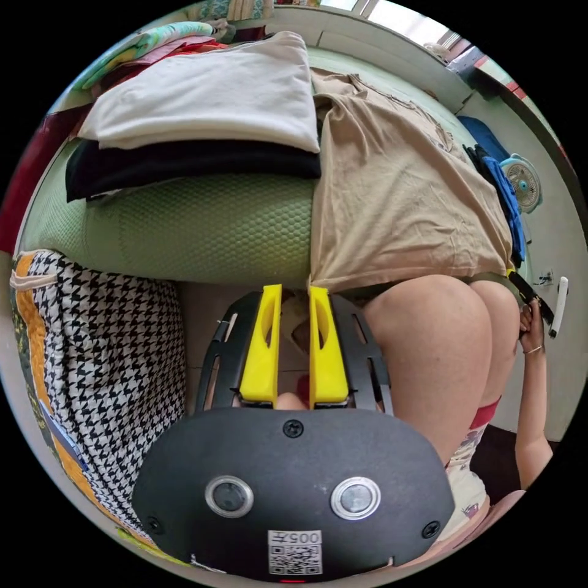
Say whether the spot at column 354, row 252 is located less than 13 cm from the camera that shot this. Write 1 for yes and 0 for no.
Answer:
0
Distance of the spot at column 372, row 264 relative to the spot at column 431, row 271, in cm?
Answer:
13.5
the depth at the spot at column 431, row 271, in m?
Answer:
0.250
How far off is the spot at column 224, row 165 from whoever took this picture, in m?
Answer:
0.136
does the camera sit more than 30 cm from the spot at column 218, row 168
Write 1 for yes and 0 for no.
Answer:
0
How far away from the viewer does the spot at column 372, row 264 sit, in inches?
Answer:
8.9
